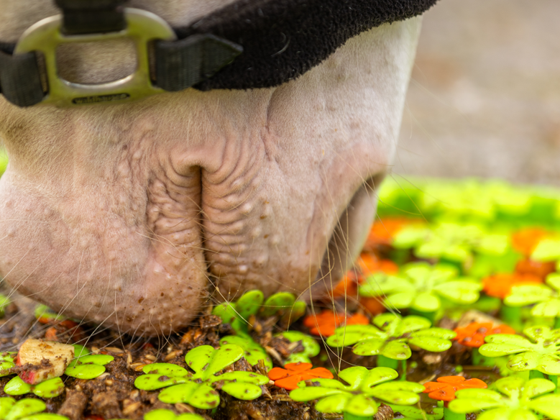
The apple slice piece — real length, in meters?
=> Measured along its longest side, the apple slice piece is about 0.021 m.
How long is the green plastic clover seen at (201,378) please, in meters?
=> Measured end to end, the green plastic clover seen at (201,378) is approximately 0.045 m.
Work out how far the green plastic clover seen at (201,378) is from the camera's viewpoint. [meters]
=> In camera coordinates, the green plastic clover seen at (201,378) has a depth of 0.322 m.
Say the depth of the metal halter ring. [meters]
=> The metal halter ring sits 0.295 m from the camera.
What distance is the apple slice piece from the camera at, in meters?
=> The apple slice piece sits 0.336 m from the camera.
The four-leaf clover shape seen at (359,391): how long, in meters?
=> The actual length of the four-leaf clover shape seen at (359,391) is close to 0.044 m.
